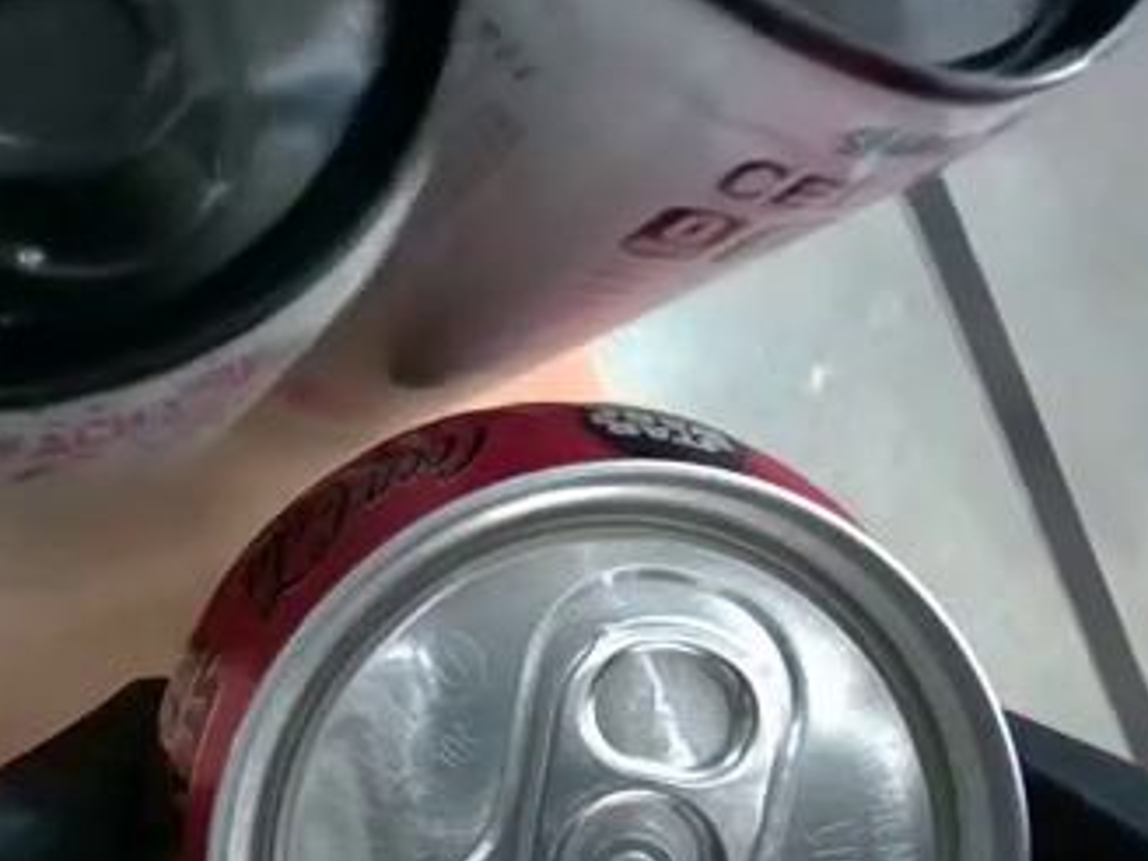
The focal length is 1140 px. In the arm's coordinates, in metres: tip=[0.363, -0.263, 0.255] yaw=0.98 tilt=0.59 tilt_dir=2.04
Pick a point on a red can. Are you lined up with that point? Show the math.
Red can: pixel (596, 841)
Spot straight below the gripper: (574, 741)
Error right in the picture ~ -0.013 m
Error up in the picture ~ -0.005 m
Picture right, in the arm's axes = (cos(yaw), sin(yaw)) = (cos(0.98), sin(0.98)) = (0.557, 0.830)
Picture up, in the arm's axes = (-sin(yaw), cos(yaw)) = (-0.830, 0.557)
Move = error right * picture right + error up * picture up = -0.013 * (0.557, 0.830) + (-0.005) * (-0.830, 0.557) = (-0.003, -0.014) m
Goal = tip + move = (0.363, -0.263) + (-0.003, -0.014) = (0.360, -0.277) m
Distance to move = sqrt((-0.003)**2 + (-0.014)**2) = 0.014 m
Lined up (within 0.02 m)? 0.014 < 0.02, so yes
